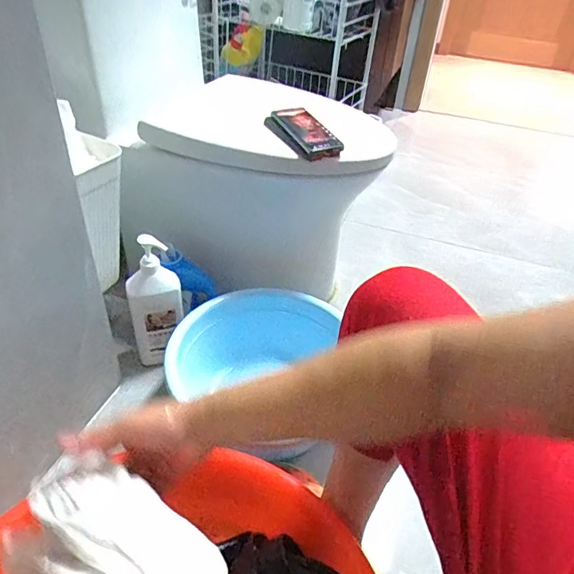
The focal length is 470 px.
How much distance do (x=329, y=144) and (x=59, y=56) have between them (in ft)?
1.566

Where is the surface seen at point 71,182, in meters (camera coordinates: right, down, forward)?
(-0.304, -0.148, 0.658)

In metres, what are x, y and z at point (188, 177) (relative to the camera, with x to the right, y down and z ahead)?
(-0.191, -0.213, 0.905)

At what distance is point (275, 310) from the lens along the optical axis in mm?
959

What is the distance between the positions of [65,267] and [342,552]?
0.556 meters

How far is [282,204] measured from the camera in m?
0.958

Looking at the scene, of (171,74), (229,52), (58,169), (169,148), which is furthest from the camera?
(229,52)

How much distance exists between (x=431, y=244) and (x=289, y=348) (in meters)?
0.725

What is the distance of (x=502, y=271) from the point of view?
1.426m

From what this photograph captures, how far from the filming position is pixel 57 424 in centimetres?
76.9

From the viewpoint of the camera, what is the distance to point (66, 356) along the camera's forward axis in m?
0.770

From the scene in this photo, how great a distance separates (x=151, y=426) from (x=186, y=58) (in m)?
0.994

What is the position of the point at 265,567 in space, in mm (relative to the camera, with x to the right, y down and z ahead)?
(-25, 318, 530)

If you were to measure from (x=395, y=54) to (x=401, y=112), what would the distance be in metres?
0.606

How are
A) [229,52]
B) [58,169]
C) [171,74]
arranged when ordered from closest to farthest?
[58,169] → [171,74] → [229,52]

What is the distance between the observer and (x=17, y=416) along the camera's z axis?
0.694m

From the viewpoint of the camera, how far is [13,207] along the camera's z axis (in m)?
0.591

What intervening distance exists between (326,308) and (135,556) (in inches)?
25.81

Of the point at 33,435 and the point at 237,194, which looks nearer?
the point at 33,435

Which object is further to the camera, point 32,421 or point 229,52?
point 229,52

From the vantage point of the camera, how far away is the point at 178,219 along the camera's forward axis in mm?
1036

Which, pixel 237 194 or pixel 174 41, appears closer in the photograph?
pixel 237 194

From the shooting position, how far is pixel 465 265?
1.464 meters
